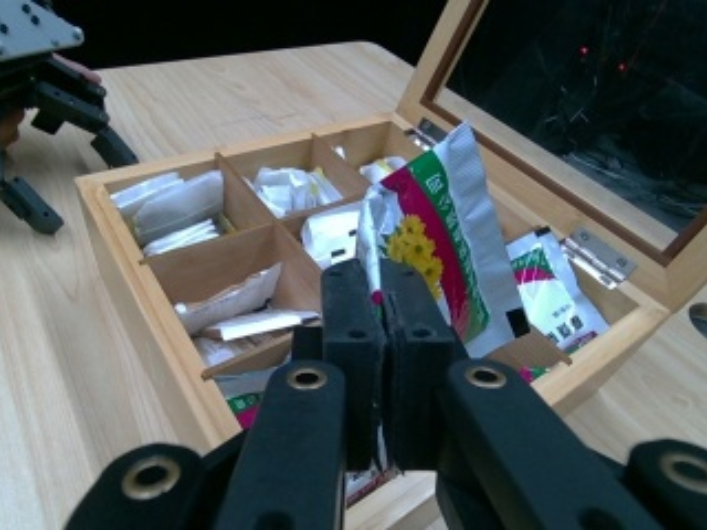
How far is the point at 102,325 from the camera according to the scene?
274mm

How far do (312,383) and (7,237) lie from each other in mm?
332

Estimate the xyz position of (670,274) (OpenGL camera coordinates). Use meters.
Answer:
(0.163, -0.005, -0.255)

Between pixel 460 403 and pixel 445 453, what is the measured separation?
1.4 cm

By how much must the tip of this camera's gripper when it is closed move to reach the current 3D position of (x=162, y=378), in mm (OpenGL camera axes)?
(-88, -42, -97)

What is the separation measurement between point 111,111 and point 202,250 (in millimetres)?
297

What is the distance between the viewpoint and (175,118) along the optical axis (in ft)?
1.49

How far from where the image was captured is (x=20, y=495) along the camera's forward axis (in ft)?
0.67

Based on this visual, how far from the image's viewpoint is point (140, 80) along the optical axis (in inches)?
19.52

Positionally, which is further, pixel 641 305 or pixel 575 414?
pixel 575 414

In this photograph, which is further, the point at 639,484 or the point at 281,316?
the point at 281,316

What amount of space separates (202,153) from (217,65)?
31.9 centimetres

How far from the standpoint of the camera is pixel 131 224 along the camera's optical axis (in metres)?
0.26

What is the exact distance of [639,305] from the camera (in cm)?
25.4

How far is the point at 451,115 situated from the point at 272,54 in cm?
34.6

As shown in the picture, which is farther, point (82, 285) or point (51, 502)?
point (82, 285)

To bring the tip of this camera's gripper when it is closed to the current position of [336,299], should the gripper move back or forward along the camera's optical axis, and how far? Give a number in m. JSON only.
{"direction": "back", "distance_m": 0.021}

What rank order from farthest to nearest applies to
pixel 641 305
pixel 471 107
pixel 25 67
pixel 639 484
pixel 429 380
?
1. pixel 471 107
2. pixel 25 67
3. pixel 641 305
4. pixel 429 380
5. pixel 639 484

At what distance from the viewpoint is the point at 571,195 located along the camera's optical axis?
289 millimetres

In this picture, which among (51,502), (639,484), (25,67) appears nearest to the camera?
(639,484)

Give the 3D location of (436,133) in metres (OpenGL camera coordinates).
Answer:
(0.059, 0.094, -0.347)

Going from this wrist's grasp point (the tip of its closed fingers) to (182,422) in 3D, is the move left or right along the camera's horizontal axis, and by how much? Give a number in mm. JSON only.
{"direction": "left", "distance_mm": 81}

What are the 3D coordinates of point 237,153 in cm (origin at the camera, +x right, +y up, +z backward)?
(-7.2, 6.9, -29.4)

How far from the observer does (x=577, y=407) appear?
0.29 metres

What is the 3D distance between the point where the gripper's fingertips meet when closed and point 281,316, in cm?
12.8

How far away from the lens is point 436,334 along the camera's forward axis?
7.8 centimetres

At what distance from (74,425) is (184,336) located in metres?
0.10
